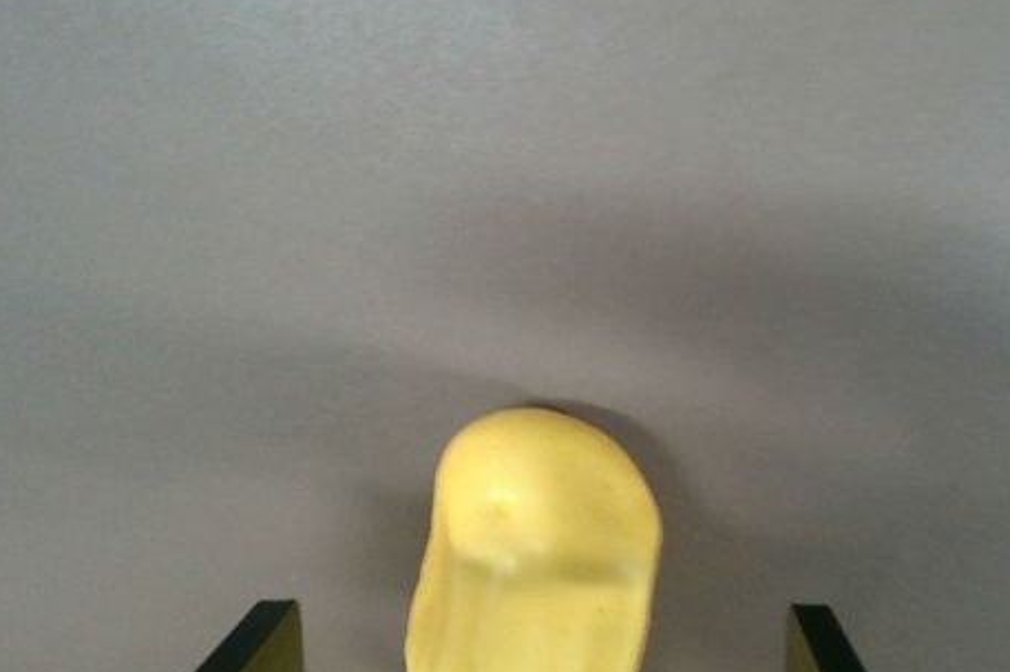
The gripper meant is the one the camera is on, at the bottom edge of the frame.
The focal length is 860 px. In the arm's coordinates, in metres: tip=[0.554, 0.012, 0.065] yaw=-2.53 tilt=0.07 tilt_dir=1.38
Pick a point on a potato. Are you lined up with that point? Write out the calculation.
Potato: pixel (535, 620)
Going straight down, the gripper lands at: (549, 643)
Gap right in the image ≈ -0.002 m
Gap up in the image ≈ 0.005 m
Image right, in the arm's axes = (cos(yaw), sin(yaw)) = (cos(-2.53), sin(-2.53)) = (-0.819, -0.574)
Image up, in the arm's axes = (-sin(yaw), cos(yaw)) = (0.574, -0.819)
Move = gap right × image right + gap up × image up = -0.002 × (-0.819, -0.574) + 0.005 × (0.574, -0.819) = (0.005, -0.003) m
Target = tip + move = (0.554, 0.012) + (0.005, -0.003) = (0.559, 0.009) m
Length of the move = √(0.005² + (-0.003)²) = 0.006 m
Lined up (within 0.02 m)? 0.006 < 0.02, so yes
